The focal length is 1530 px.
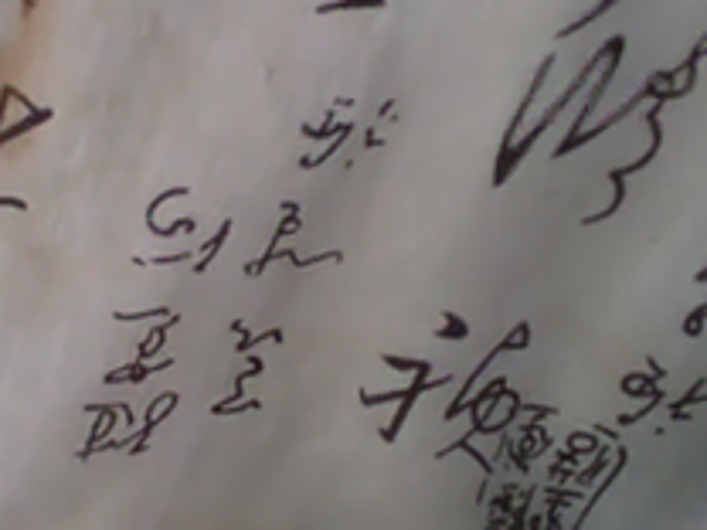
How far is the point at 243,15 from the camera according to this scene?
0.827ft

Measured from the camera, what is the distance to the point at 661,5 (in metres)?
0.263

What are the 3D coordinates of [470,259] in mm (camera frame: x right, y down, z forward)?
(21, -1, 276)

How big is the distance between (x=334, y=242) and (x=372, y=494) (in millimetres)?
53

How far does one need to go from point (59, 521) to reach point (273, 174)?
3.19 inches

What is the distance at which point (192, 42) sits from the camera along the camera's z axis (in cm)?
25.2

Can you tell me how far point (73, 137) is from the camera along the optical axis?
256mm

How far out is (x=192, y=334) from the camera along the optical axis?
0.276 meters

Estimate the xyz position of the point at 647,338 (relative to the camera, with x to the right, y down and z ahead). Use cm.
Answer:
(5.4, 1.3, 29.0)

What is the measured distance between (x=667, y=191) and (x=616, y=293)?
0.021m

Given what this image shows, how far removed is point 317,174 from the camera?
0.266 meters

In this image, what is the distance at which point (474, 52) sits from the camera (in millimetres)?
260

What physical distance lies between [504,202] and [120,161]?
2.65 inches

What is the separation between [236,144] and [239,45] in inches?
0.68

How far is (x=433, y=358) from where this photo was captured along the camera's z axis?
0.925 ft

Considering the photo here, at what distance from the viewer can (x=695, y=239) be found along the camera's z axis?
28.3cm

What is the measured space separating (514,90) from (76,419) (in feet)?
0.323

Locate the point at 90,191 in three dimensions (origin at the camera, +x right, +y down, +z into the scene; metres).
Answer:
(-0.045, -0.013, 0.260)
